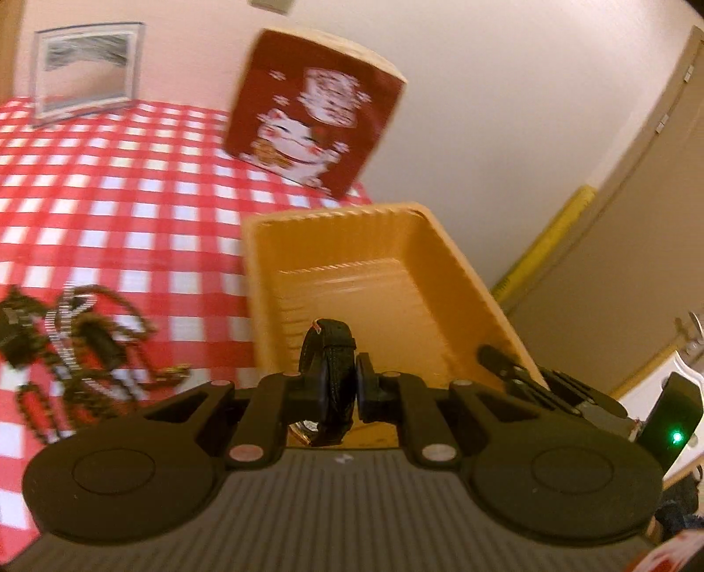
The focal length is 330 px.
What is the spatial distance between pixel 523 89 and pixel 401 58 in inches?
15.96

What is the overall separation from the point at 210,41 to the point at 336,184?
0.395m

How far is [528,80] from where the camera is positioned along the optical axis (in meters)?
0.695

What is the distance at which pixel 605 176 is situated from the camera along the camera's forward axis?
1032 millimetres

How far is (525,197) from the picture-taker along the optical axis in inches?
42.37

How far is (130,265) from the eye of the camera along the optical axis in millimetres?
271

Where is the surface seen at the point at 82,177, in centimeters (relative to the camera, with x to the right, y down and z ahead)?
(-33.6, -12.9, 30.8)

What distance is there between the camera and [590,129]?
0.862 metres

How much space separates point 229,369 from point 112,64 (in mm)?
554

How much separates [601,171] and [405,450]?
1.550m

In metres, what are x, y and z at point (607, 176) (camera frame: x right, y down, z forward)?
(1.141, -0.439, 1.015)

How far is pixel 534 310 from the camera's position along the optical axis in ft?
4.430

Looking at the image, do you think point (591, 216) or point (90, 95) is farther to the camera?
point (591, 216)

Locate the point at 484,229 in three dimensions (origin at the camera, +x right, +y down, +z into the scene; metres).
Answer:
(0.536, -0.186, 1.156)

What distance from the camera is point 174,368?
0.223 metres

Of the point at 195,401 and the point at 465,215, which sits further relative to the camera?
the point at 465,215

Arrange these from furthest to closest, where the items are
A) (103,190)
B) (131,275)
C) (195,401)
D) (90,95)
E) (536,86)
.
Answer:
(536,86) → (90,95) → (103,190) → (131,275) → (195,401)

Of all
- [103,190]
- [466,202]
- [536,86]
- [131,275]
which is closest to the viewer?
[131,275]

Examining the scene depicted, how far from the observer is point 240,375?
252 millimetres

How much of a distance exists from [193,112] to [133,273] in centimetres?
43.0

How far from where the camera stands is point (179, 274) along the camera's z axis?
0.293 meters

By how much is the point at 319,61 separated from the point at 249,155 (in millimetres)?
182

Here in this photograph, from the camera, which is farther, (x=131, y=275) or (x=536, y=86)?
(x=536, y=86)
